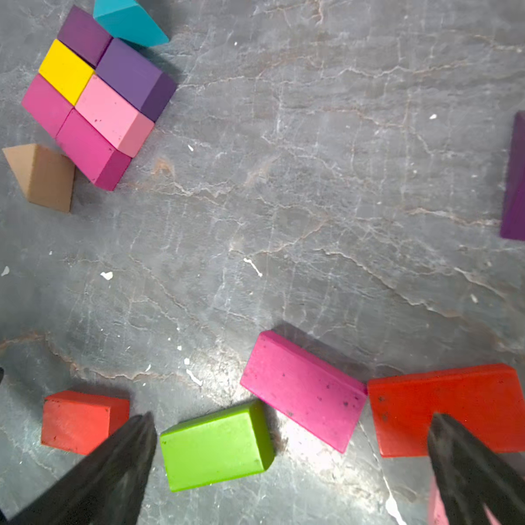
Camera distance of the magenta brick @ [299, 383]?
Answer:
That's 14.5 cm.
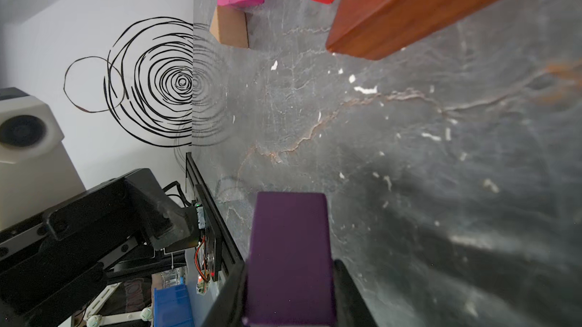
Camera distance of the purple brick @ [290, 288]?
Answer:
That's 7.8 cm.
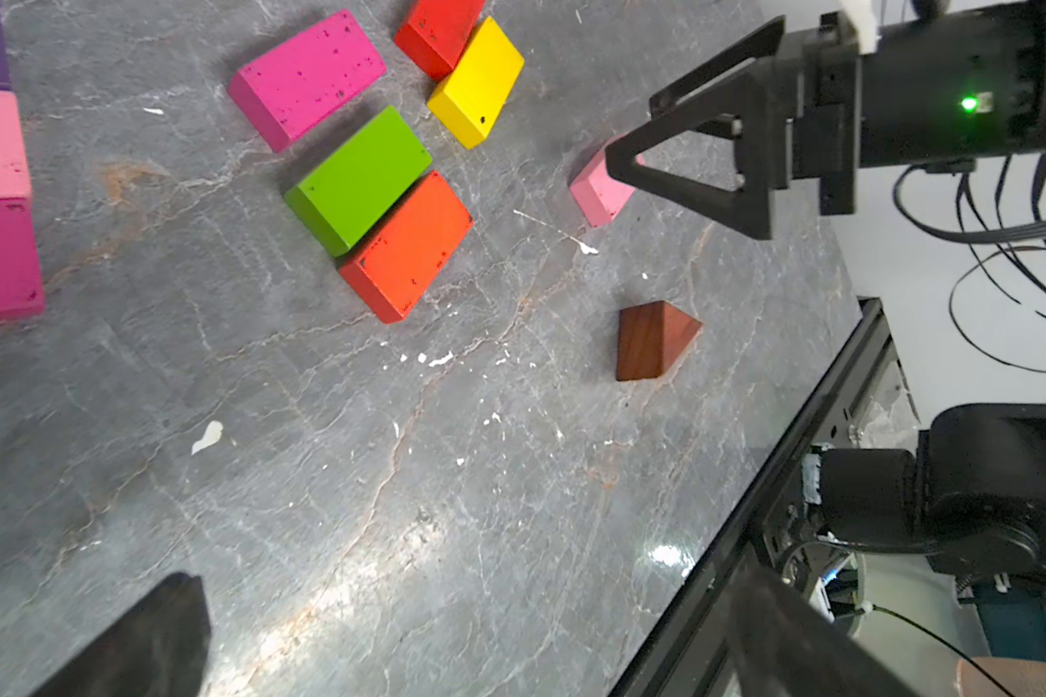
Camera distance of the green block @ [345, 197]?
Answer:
That's 21.5 cm.
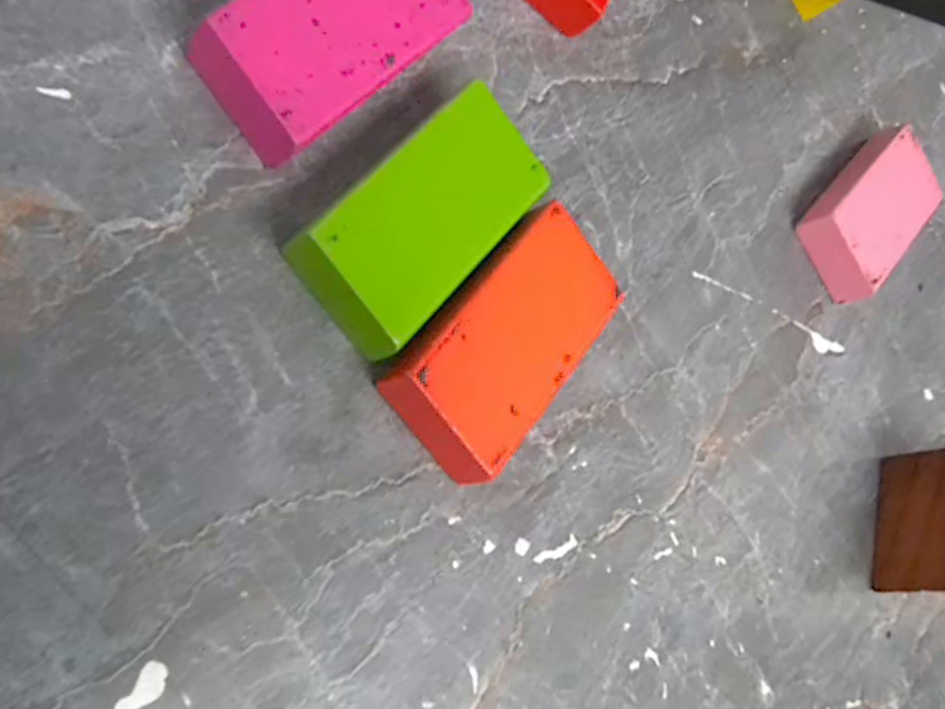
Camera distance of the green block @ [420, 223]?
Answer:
That's 21.1 cm.
